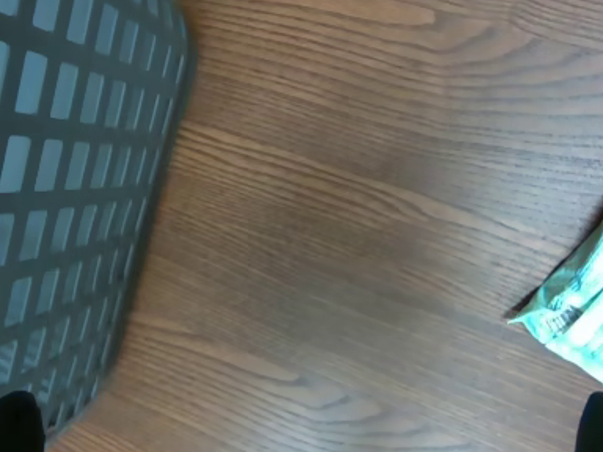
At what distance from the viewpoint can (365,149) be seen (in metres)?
0.37

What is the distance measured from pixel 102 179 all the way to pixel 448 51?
0.24 m

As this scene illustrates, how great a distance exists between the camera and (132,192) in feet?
1.18

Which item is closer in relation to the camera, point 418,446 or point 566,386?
point 566,386

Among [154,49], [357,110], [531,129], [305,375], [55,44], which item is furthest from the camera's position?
[305,375]

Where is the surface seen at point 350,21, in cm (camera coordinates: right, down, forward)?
(3.5, -14.6, 36.8)

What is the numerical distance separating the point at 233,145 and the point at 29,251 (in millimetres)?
179

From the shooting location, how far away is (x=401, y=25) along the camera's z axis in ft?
1.18

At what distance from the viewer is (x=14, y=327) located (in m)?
0.27

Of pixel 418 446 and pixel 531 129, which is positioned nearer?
pixel 531 129

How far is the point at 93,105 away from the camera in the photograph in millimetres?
271

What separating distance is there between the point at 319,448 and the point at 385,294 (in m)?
0.14

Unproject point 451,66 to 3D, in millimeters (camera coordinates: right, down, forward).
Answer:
(103, -110, 354)

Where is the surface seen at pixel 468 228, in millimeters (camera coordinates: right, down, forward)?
(118, 2, 359)

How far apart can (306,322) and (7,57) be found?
268mm

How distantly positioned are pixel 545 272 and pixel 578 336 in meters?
0.05

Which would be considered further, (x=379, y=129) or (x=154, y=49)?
(x=379, y=129)

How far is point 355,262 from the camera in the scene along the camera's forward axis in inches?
14.97

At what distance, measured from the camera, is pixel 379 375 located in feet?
1.25

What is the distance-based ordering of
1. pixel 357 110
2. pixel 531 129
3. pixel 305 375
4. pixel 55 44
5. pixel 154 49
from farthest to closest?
1. pixel 305 375
2. pixel 357 110
3. pixel 531 129
4. pixel 154 49
5. pixel 55 44

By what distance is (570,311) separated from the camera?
0.32 metres

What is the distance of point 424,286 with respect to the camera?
369 mm

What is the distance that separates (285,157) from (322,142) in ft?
0.10
